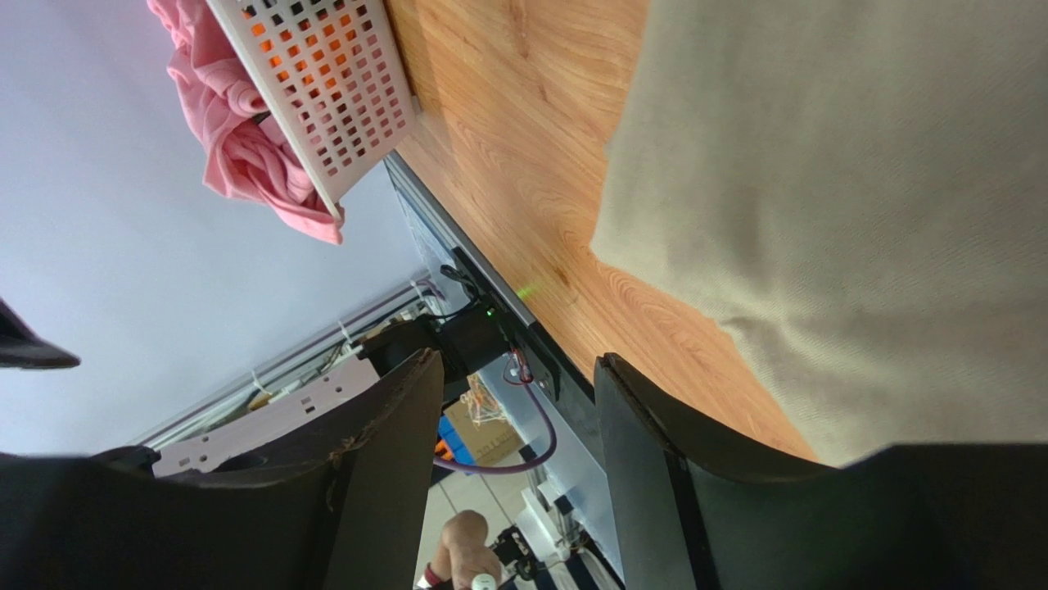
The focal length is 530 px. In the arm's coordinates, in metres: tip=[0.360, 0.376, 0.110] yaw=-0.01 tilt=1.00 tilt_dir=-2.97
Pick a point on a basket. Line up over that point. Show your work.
Basket: pixel (314, 46)
Spot straight below the gripper: (746, 215)
Gap right in the image: about -0.284 m
Gap up in the image: about -0.073 m, after correcting for the viewing angle (in raw pixels, the point is above the landing spot)
Image right, in the arm's axes = (cos(yaw), sin(yaw)) = (cos(-0.01), sin(-0.01)) = (1.000, -0.010)
Image up, in the arm's axes = (-sin(yaw), cos(yaw)) = (0.010, 1.000)
Move = gap right * image right + gap up * image up = -0.284 * (1.000, -0.010) + (-0.073) * (0.010, 1.000) = (-0.285, -0.070) m
New position = tip + move = (0.360, 0.376) + (-0.285, -0.070) = (0.075, 0.306) m
Distance to move = sqrt((-0.285)^2 + (-0.070)^2) = 0.293 m
Lined up before moving (within 0.02 m)? 0.293 >= 0.02, so no
